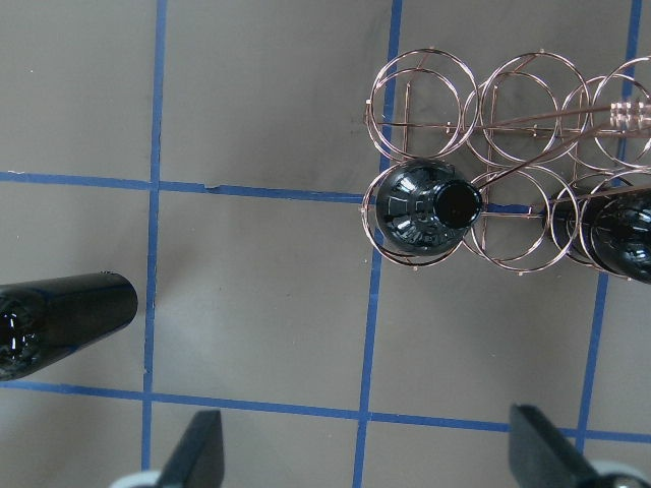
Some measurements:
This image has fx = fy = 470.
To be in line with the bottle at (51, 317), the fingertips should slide 0.227 m left.
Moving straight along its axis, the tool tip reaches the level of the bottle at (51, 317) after 0.205 m.
